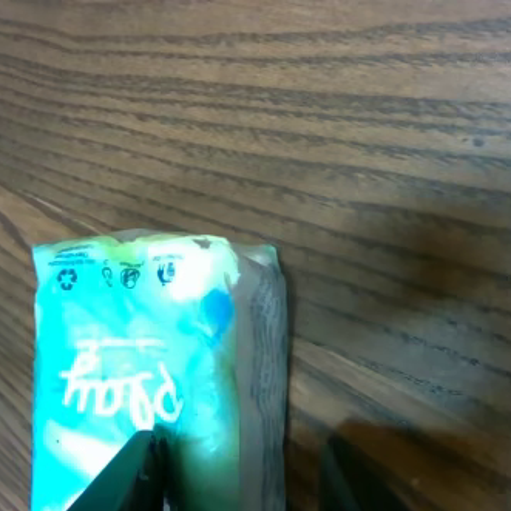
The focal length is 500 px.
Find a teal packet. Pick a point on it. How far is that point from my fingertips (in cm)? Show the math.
Where the fingertips would meet: at (253, 459), depth ≈ 9.5 cm
Teal packet: at (161, 303), depth ≈ 9.2 cm
Forward = object depth - fingertip depth = 9.2 - 9.5 = -0.3 cm
Right of the fingertips ≈ -1.7 cm
Down from the fingertips ≈ -3.0 cm
Total distance = √(forward² + right² + down²) = √((-0.3)² + (-1.7)² + (-3.0)²) = 3.5 cm
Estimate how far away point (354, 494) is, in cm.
6.9
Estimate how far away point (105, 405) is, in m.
0.10
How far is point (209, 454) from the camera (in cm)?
8.8
